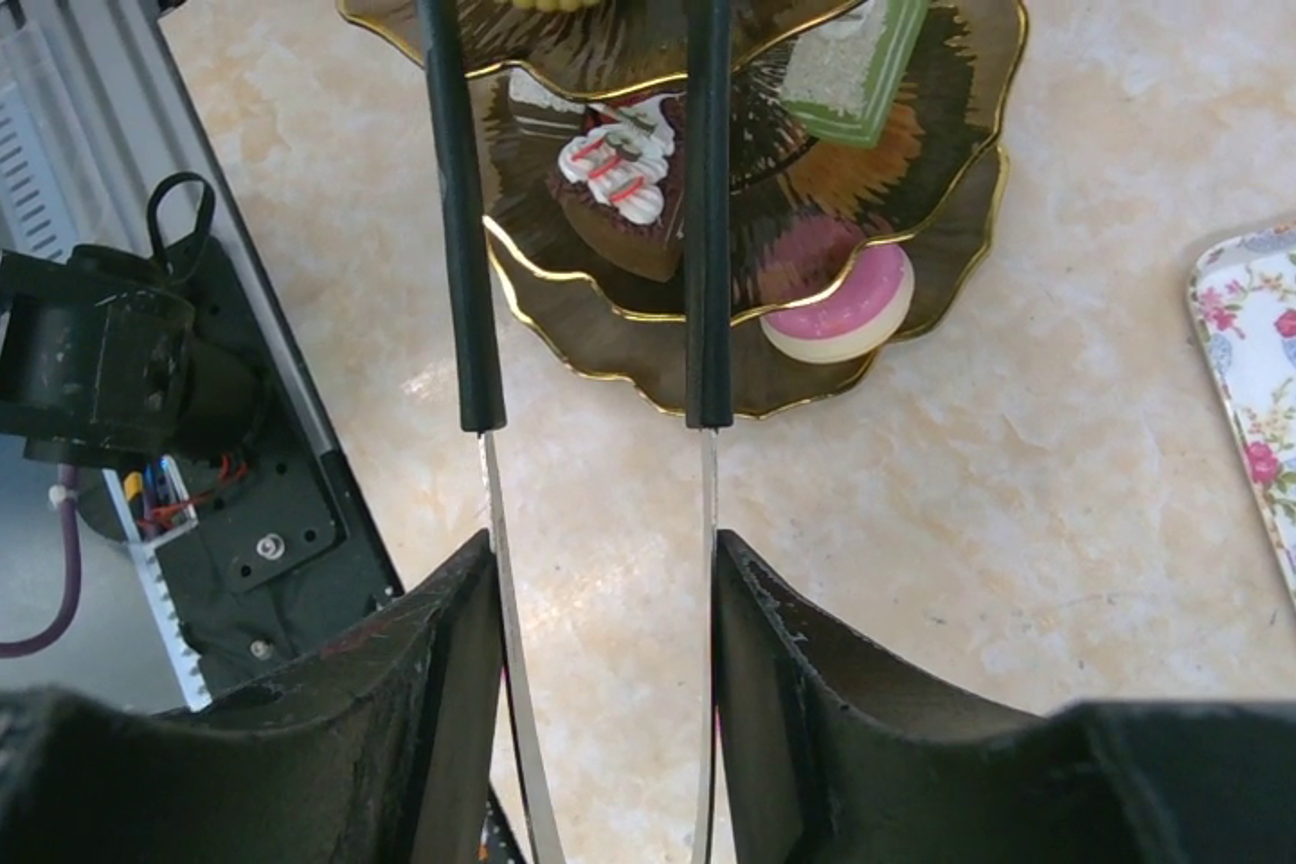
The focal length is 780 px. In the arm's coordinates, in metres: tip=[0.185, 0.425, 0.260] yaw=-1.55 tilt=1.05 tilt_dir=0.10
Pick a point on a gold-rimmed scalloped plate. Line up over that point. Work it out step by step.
Gold-rimmed scalloped plate: pixel (611, 350)
Going straight down, the gripper lands at: (682, 566)
Gap right in the image ≈ -0.032 m
Gap up in the image ≈ 0.101 m
Image right, in the arm's axes = (cos(yaw), sin(yaw)) = (cos(-1.55), sin(-1.55)) = (0.021, -1.000)
Image up, in the arm's axes = (-sin(yaw), cos(yaw)) = (1.000, 0.021)
Move = gap right * image right + gap up * image up = -0.032 * (0.021, -1.000) + 0.101 * (1.000, 0.021) = (0.100, 0.034) m
Goal = tip + move = (0.185, 0.425) + (0.100, 0.034) = (0.285, 0.459) m
Length of the move = sqrt(0.100^2 + 0.034^2) = 0.106 m
Already lined up (within 0.02 m)? 0.106 >= 0.02, so no
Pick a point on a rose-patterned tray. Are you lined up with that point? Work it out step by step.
Rose-patterned tray: pixel (1295, 279)
Going straight down, the gripper lands at: (682, 566)
Gap right in the image ≈ 0.285 m
Gap up in the image ≈ 0.130 m
Image right, in the arm's axes = (cos(yaw), sin(yaw)) = (cos(-1.55), sin(-1.55)) = (0.021, -1.000)
Image up, in the arm's axes = (-sin(yaw), cos(yaw)) = (1.000, 0.021)
Move = gap right * image right + gap up * image up = 0.285 * (0.021, -1.000) + 0.130 * (1.000, 0.021) = (0.136, -0.282) m
Goal = tip + move = (0.185, 0.425) + (0.136, -0.282) = (0.321, 0.143) m
Length of the move = sqrt(0.136^2 + (-0.282)^2) = 0.313 m
Lined up (within 0.02 m)? 0.313 >= 0.02, so no
